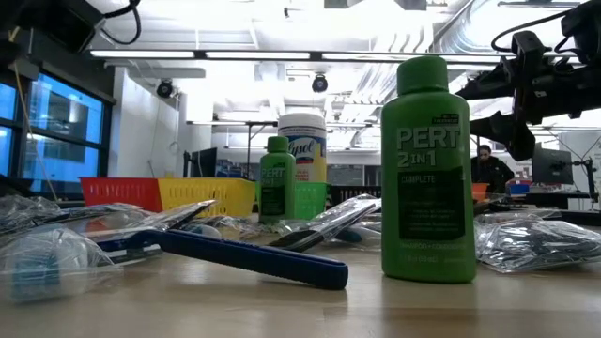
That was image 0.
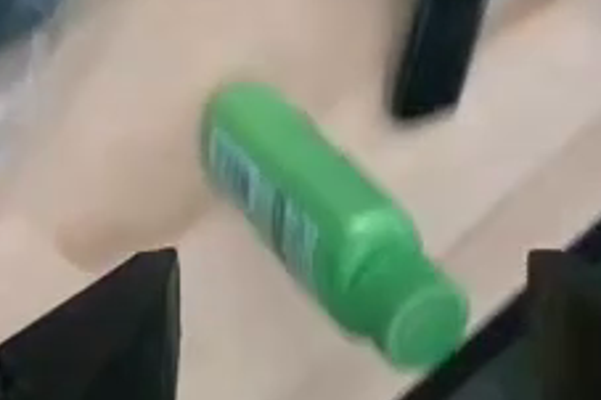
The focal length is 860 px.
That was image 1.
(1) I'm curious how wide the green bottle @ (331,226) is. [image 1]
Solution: My estimate is 31 millimetres.
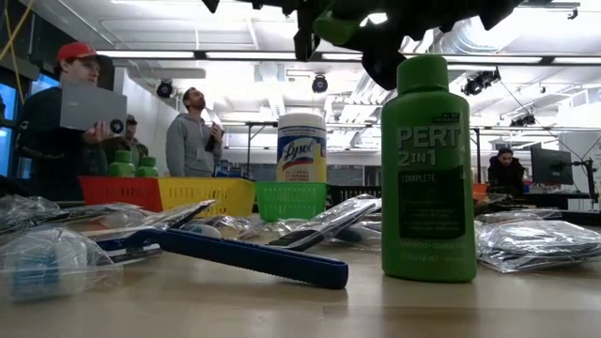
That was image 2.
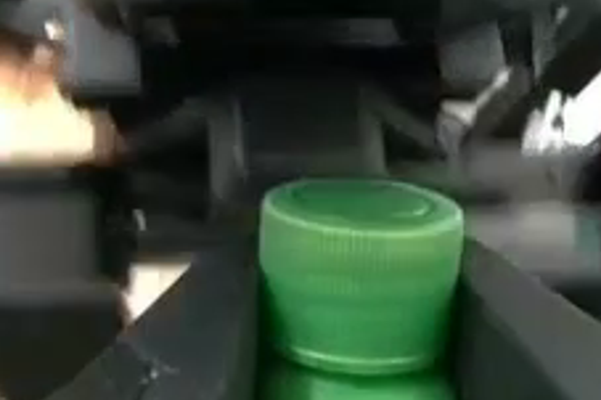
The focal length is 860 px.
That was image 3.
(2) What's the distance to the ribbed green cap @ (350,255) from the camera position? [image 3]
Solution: It's about 84 millimetres away.
